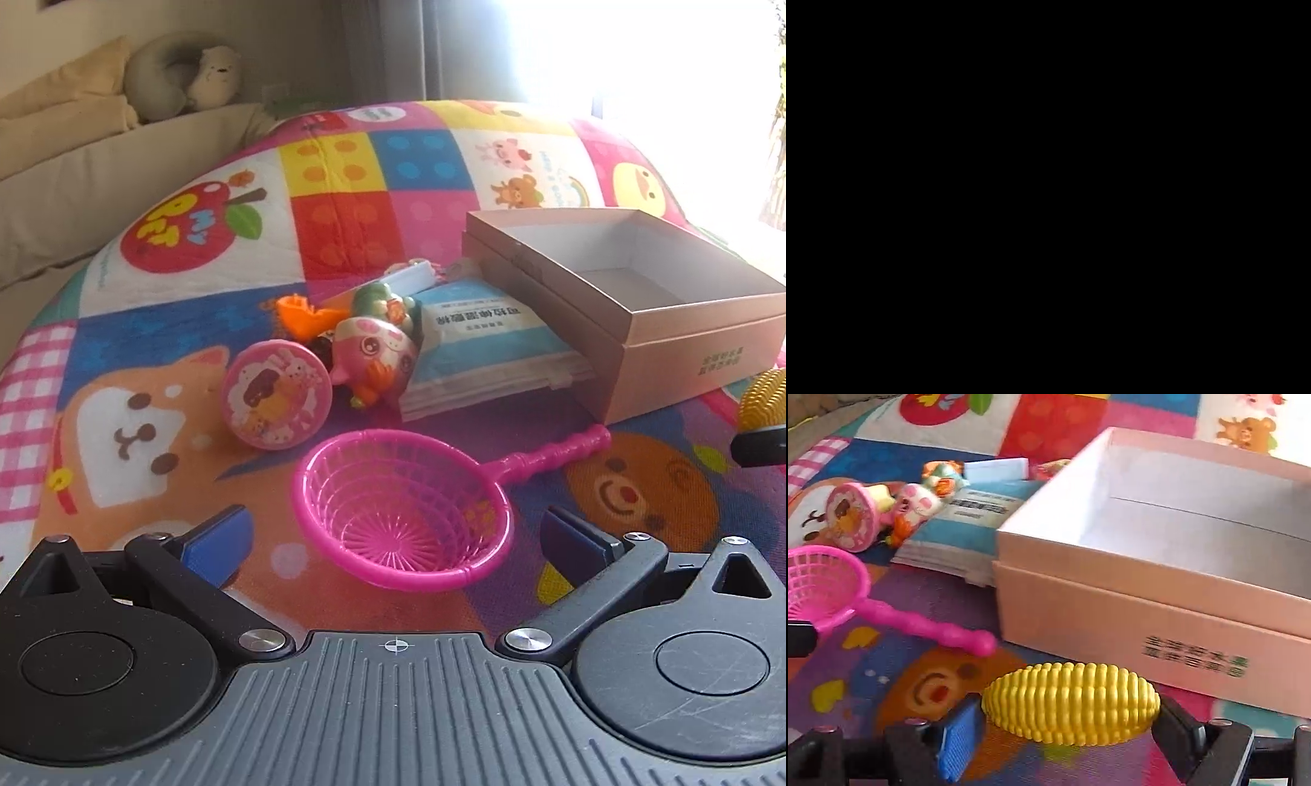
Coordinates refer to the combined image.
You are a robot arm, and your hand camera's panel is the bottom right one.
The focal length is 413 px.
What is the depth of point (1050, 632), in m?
0.20
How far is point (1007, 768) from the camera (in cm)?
16.6
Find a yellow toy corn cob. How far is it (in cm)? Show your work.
Pixel: (1071, 709)
Opposite edges: (981, 702), (1158, 706)
Size in pixels = √((1158 − 981)² + (706 − 702)²) = 177 px
Real size ≈ 5.3 cm
Distance = focal length × real size ÷ size in pixels = 413 × 5.3 ÷ 177 = 12.4 cm
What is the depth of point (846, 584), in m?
0.22
